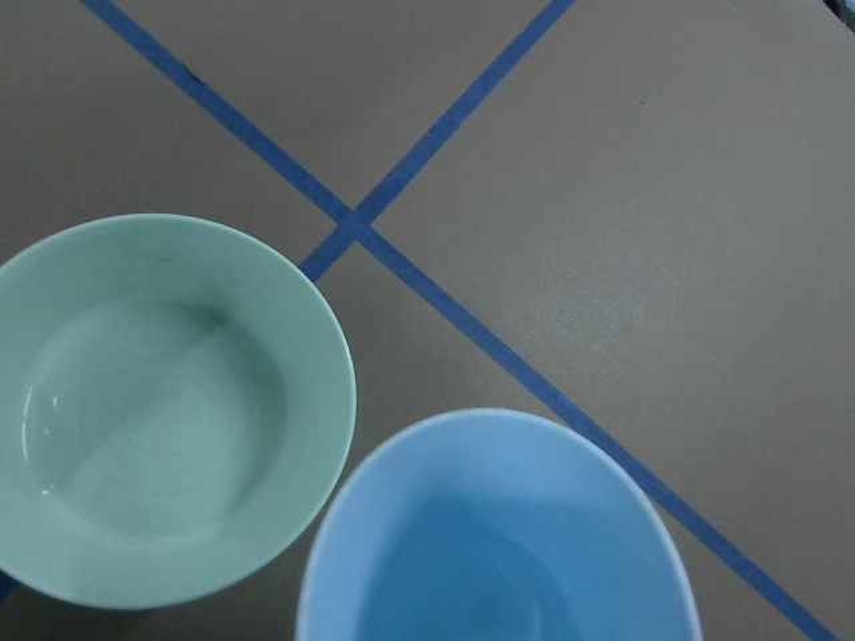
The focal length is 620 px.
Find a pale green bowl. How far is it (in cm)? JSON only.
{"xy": [179, 390], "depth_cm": 23.0}
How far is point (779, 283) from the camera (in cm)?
35.6
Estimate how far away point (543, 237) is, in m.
0.310
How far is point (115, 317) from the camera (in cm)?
22.8
